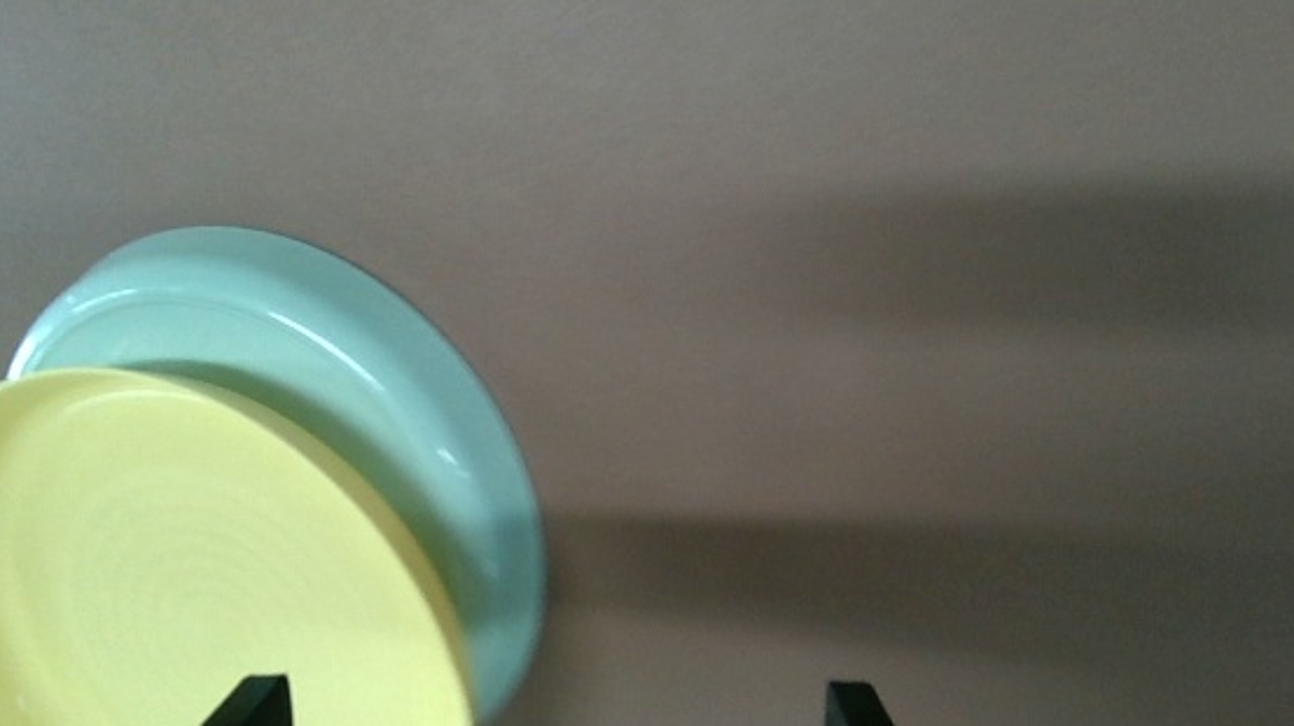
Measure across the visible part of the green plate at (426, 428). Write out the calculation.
Actual span ≈ 15.0 cm
Edge pixels: (101, 261), (544, 585)
Span in pixels = √((544 - 101)² + (585 - 261)²) = 549 px
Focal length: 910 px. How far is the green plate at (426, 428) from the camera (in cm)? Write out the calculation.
Depth = focal length × actual span / span in pixels = 910 × 15.0 / 549 = 24.9 cm
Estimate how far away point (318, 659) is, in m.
0.256
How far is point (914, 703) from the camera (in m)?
0.231
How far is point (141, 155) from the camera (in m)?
0.244
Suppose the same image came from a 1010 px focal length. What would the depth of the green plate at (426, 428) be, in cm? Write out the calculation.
Depth = focal length × actual span / span in pixels = 1010 × 15.0 / 549 = 27.6 cm
